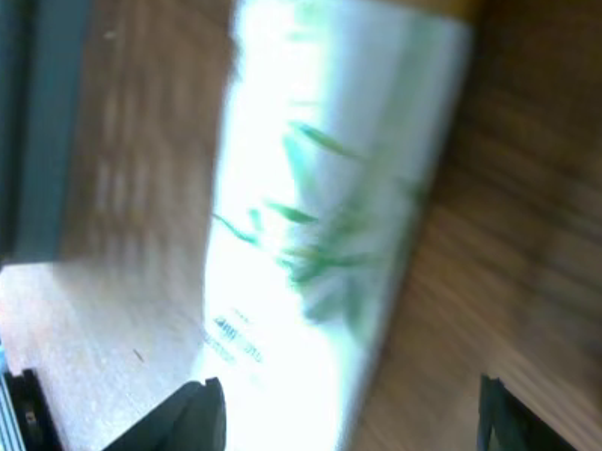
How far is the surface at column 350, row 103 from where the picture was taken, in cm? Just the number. 9.4
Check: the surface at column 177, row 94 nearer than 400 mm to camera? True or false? True.
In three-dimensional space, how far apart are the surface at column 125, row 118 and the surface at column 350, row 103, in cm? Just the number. 19.9
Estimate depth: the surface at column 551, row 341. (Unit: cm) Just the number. 10.1
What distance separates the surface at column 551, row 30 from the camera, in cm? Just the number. 10.0
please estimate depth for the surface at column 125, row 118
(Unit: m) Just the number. 0.263
